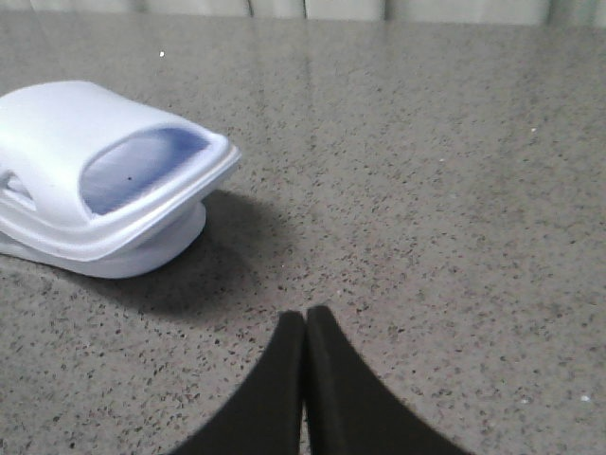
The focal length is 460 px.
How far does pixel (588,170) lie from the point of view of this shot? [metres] 0.304 m, roughly.
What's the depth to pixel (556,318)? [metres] Approximately 0.223 m.
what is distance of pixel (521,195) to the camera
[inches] Close to 11.5 in.
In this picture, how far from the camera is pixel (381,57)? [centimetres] It's roughly 46.8 cm from the lens.
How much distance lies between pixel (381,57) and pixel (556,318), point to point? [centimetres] Around 32.5 cm, point to point.
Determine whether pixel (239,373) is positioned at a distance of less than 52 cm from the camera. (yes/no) Yes
